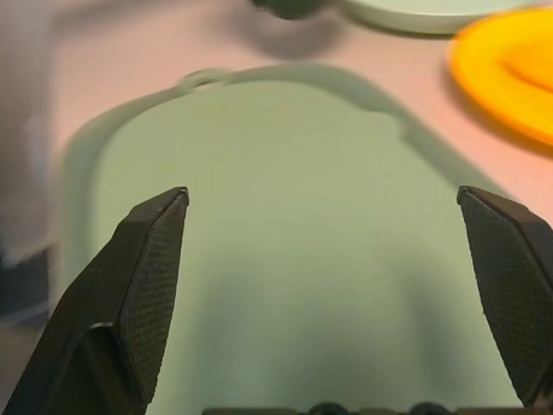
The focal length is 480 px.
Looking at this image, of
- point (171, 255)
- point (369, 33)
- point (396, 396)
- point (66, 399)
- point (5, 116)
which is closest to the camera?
point (66, 399)

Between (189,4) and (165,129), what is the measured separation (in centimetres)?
24.7

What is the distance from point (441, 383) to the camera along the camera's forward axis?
18.0 cm

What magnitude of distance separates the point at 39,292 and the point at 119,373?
123.5 centimetres

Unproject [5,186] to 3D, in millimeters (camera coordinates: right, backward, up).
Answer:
(-668, -1170, 53)

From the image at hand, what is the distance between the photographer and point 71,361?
0.076 meters

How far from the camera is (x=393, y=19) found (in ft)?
1.296

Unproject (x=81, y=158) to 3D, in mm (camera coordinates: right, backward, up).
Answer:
(-122, -297, 31)

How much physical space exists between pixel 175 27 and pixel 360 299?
0.352 meters

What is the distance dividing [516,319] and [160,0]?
51.4 centimetres

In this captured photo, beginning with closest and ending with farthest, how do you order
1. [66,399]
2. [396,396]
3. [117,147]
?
[66,399]
[396,396]
[117,147]

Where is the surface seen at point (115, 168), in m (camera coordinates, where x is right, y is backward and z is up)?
(-0.097, -0.287, 0.024)

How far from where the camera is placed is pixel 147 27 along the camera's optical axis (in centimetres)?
45.7

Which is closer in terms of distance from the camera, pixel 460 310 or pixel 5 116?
pixel 460 310

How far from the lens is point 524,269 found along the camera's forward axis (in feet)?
0.305

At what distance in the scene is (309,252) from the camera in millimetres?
229

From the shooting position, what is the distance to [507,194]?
247 millimetres

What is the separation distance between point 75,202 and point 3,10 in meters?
0.889

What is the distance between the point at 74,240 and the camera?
246mm

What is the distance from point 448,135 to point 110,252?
9.66 inches

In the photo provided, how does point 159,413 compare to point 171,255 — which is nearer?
point 171,255

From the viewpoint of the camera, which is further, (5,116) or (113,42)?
(5,116)

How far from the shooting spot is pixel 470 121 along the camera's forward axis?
29.8 centimetres
